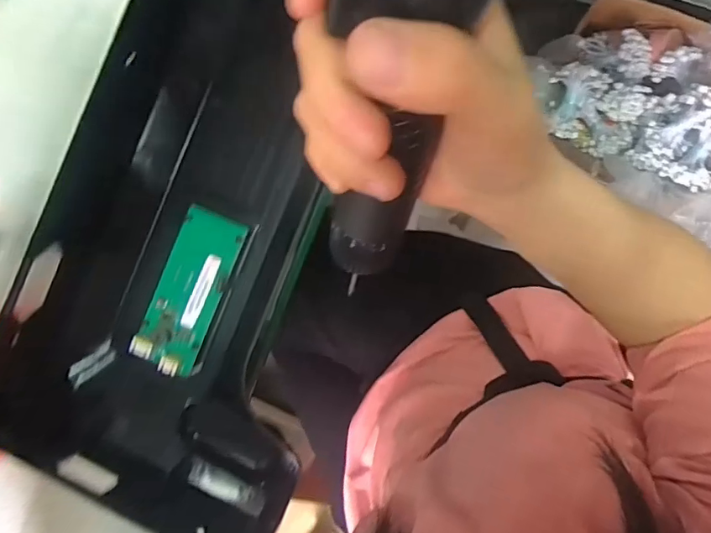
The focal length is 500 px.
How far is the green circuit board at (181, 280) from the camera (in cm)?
35.0
